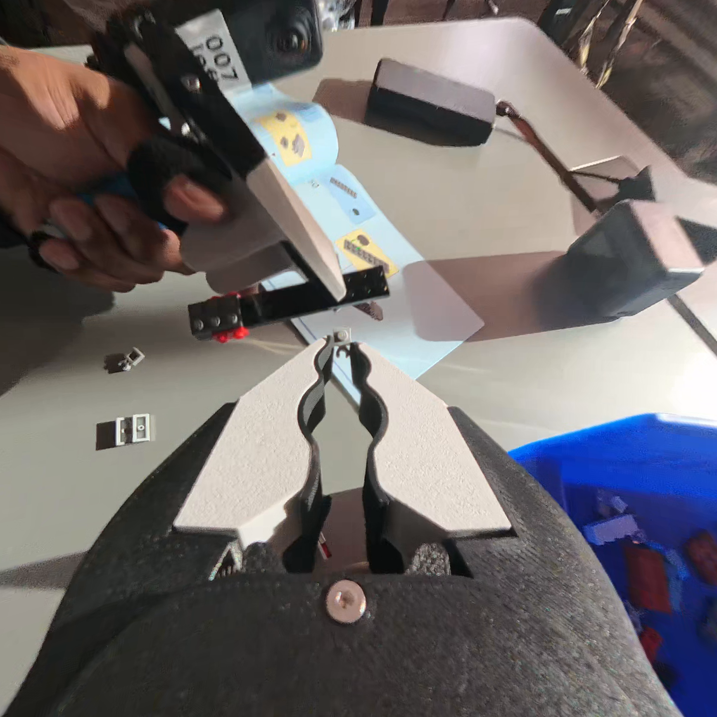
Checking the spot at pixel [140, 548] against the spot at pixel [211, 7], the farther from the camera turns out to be the spot at pixel [211, 7].
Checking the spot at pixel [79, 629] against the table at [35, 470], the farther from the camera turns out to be the table at [35, 470].
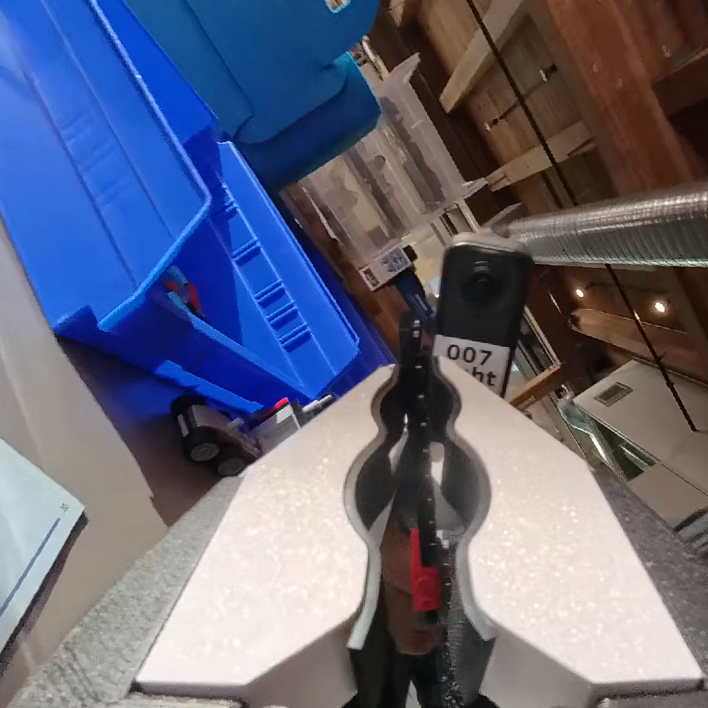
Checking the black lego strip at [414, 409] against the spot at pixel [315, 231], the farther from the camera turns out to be the spot at pixel [315, 231].
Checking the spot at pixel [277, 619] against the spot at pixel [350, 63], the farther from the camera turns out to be the spot at pixel [350, 63].
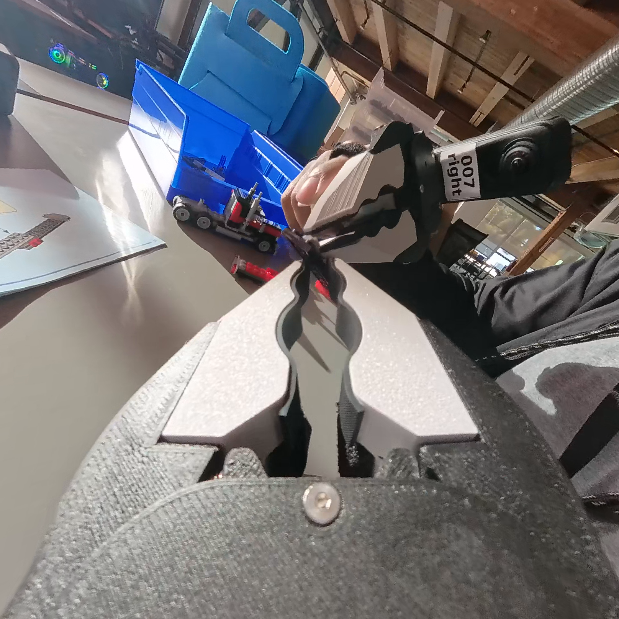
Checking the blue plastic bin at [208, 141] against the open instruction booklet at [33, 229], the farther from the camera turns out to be the blue plastic bin.
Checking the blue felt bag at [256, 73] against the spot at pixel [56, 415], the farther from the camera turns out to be the blue felt bag at [256, 73].
